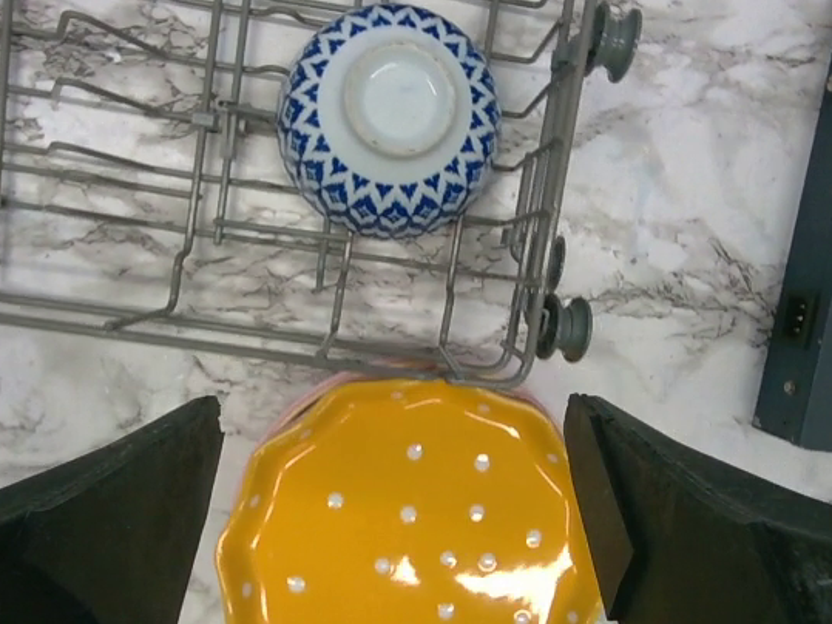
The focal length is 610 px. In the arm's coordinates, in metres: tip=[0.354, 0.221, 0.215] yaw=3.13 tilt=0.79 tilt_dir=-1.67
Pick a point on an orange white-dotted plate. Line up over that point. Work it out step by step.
Orange white-dotted plate: at (403, 558)
Spot straight below the gripper: (382, 340)
Error right in the image ≈ 0.008 m
Error up in the image ≈ -0.110 m
Image right, in the arm's axes = (cos(yaw), sin(yaw)) = (cos(3.13), sin(3.13)) = (-1.000, 0.012)
Image up, in the arm's axes = (-sin(yaw), cos(yaw)) = (-0.012, -1.000)
Move = error right * image right + error up * image up = 0.008 * (-1.000, 0.012) + (-0.110) * (-0.012, -1.000) = (-0.007, 0.110) m
Target = tip + move = (0.354, 0.221) + (-0.007, 0.110) = (0.347, 0.331) m
Length of the move = sqrt((-0.007)^2 + 0.110^2) = 0.110 m
Already lined up (within 0.02 m)? 0.110 >= 0.02, so no
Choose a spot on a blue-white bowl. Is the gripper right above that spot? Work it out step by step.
Blue-white bowl: at (389, 113)
Spot straight below the gripper: (382, 340)
Error right in the image ≈ 0.004 m
Error up in the image ≈ 0.106 m
Image right, in the arm's axes = (cos(yaw), sin(yaw)) = (cos(3.13), sin(3.13)) = (-1.000, 0.012)
Image up, in the arm's axes = (-sin(yaw), cos(yaw)) = (-0.012, -1.000)
Move = error right * image right + error up * image up = 0.004 * (-1.000, 0.012) + 0.106 * (-0.012, -1.000) = (-0.005, -0.106) m
Target = tip + move = (0.354, 0.221) + (-0.005, -0.106) = (0.349, 0.115) m
Length of the move = sqrt((-0.005)^2 + (-0.106)^2) = 0.106 m
Lined up (within 0.02 m)? 0.106 >= 0.02, so no
